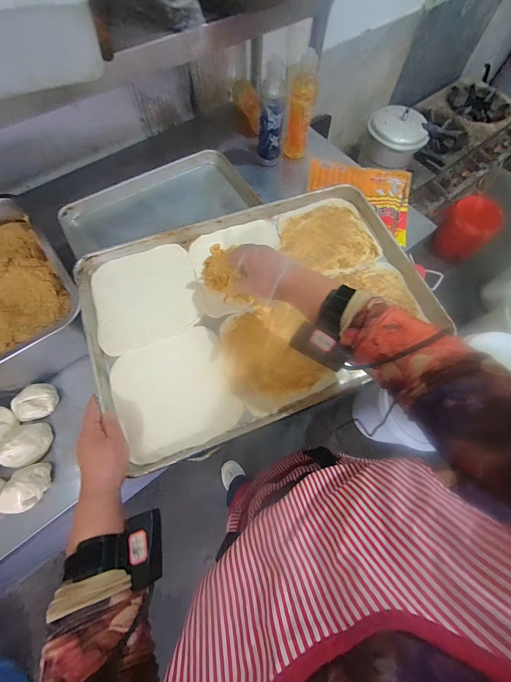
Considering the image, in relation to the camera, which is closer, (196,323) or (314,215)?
(196,323)

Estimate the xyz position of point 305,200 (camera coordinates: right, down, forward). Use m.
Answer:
(0.110, -0.305, 0.563)

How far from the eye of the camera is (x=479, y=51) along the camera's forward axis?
1.548m

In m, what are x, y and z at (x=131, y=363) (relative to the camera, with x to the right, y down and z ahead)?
(-0.206, 0.038, 0.429)

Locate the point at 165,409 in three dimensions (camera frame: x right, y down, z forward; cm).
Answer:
(-14.5, 11.0, 41.7)

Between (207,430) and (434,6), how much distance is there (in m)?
1.961

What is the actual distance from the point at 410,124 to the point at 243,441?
5.380 ft

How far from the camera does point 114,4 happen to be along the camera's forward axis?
48.5cm

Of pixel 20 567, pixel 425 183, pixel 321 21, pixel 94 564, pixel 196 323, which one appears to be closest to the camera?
pixel 94 564

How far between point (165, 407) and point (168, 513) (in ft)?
3.195

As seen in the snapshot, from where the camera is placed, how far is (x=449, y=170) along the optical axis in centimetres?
150.3

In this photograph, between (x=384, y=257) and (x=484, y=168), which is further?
(x=484, y=168)

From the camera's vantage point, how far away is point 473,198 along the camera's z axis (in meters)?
1.513

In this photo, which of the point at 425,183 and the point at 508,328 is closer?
the point at 508,328

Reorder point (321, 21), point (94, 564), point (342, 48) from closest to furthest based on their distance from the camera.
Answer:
1. point (94, 564)
2. point (321, 21)
3. point (342, 48)

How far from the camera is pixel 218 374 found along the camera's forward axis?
0.437 meters

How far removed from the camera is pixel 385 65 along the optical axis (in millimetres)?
1201

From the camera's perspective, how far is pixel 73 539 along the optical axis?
29.9cm

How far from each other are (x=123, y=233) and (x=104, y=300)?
198 mm

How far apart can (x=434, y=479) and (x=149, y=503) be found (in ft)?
4.027

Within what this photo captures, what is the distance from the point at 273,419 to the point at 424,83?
81.28 inches

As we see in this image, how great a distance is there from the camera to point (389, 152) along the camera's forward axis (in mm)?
1185

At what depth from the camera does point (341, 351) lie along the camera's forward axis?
0.301m
